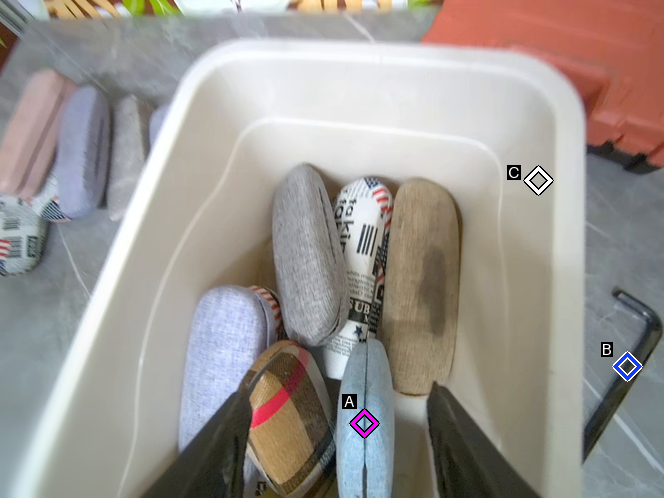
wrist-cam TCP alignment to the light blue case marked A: Right 17 millimetres, down 57 millimetres.
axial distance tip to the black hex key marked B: 118 millimetres.
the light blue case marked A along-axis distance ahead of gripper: 32 millimetres.
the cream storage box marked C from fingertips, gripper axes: Right 105 millimetres, up 53 millimetres, forward 81 millimetres.
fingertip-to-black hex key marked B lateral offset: Right 263 millimetres.
